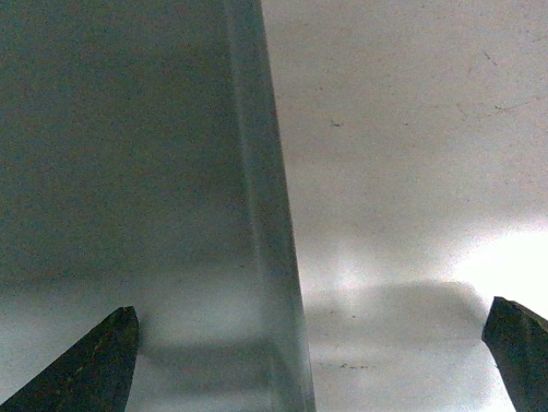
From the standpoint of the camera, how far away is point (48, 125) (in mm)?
114

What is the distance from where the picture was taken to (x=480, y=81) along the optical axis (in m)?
0.116

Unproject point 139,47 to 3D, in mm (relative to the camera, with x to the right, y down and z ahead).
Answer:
(-35, -42, 116)

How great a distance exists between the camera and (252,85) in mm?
114

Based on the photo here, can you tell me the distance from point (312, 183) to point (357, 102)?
0.081ft

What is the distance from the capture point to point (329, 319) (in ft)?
0.340

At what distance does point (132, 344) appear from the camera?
9.1 centimetres

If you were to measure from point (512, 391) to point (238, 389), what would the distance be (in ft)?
0.193

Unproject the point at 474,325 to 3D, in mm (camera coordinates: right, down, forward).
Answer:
(48, 29, 104)

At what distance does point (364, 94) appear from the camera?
0.378 ft

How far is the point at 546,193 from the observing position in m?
0.110

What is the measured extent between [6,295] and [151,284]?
0.036 meters

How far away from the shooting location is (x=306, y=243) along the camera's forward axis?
107mm

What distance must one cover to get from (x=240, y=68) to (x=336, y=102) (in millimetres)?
26

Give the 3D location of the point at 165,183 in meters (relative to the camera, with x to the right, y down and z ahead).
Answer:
(-0.027, -0.006, 0.109)

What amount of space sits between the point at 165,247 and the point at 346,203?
46mm

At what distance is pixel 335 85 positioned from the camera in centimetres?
11.5
